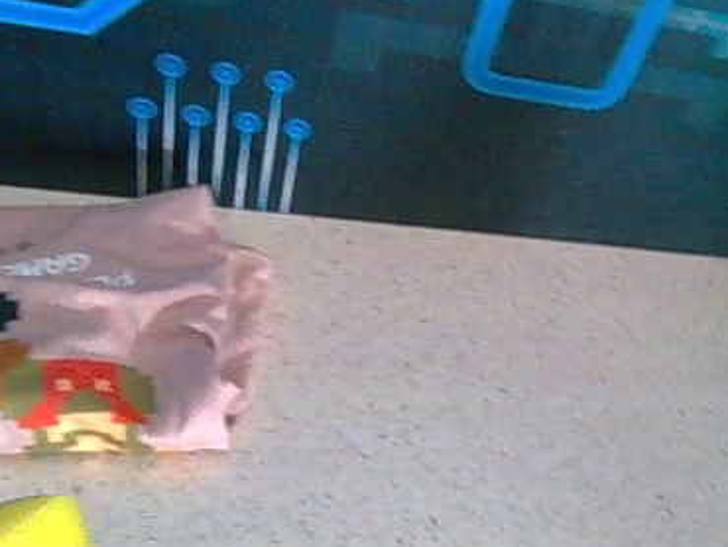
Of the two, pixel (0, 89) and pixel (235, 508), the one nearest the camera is pixel (235, 508).
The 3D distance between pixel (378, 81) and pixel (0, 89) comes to 25.8 centimetres.
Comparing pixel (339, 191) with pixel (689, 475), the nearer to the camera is pixel (689, 475).
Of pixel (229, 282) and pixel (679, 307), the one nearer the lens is pixel (229, 282).
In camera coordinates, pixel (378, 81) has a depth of 56.0 centimetres.
